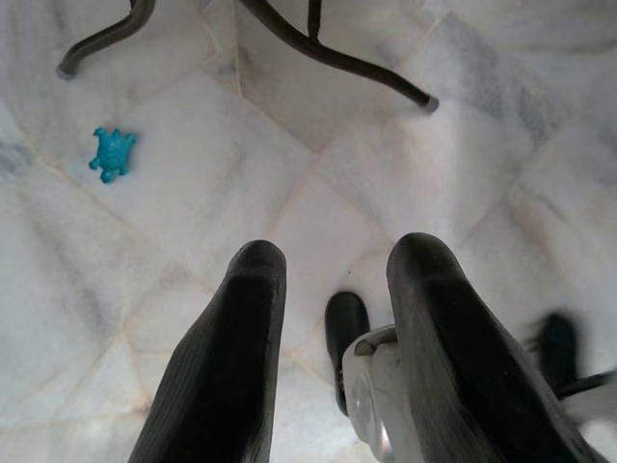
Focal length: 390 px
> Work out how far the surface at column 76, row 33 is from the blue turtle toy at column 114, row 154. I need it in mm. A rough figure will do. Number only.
224
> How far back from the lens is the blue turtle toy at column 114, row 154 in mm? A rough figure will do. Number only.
621
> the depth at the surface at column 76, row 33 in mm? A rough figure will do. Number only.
649
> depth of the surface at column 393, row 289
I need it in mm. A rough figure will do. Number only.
95
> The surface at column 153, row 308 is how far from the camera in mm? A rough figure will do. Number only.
628
